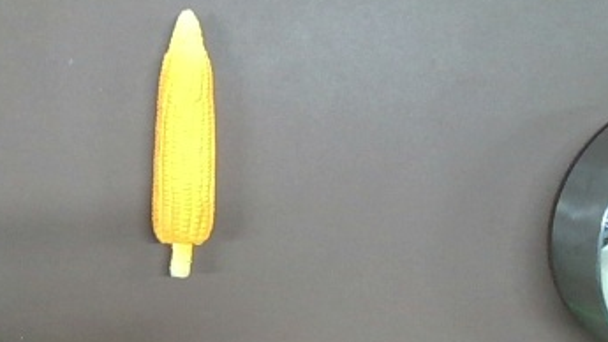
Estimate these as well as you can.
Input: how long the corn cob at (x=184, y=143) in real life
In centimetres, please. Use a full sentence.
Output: Physically, the corn cob at (x=184, y=143) is about 20.8 cm in length.
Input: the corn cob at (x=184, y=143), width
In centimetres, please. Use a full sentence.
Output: A grasp on the corn cob at (x=184, y=143) requires a jaw opening of about 4.8 cm.
